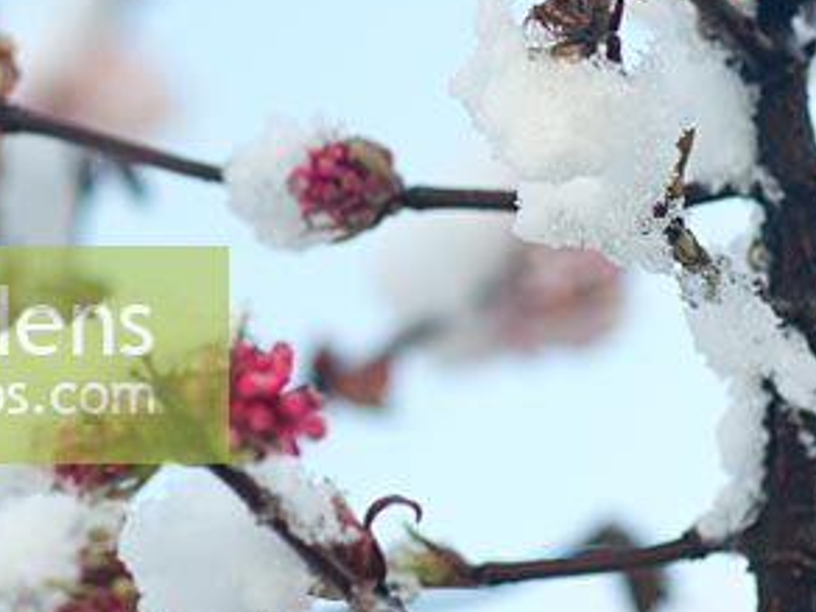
### Tell me the distance from the camera to the brown branch seen at (593, 560). Reply in plain English.
Maybe 69.2 cm.

### how far away is the bare woody stem seen at (208, 166) from the camera in this shot
Reply in plain English.
I'd say 77.3 cm.

### Quick one: depth of pixel (518, 127)? Reply in plain English.
Somewhere near 62.0 cm.

### How far does the brown branch seen at (593, 560) sit from pixel (222, 361)? Reply in plain English.
About 8.0 cm apart.

### Can you tell how far pixel (599, 174) is from the camera? Reply in plain English.
Somewhere near 62.3 cm.

### What depth would a depth sensor at the camera report for pixel (769, 473)? Reply in plain English.
Estimated at 69.8 cm.

### Distance between pixel (769, 473) and the bare woody stem seen at (208, 166) please
Reply in plain English.
~13.2 cm

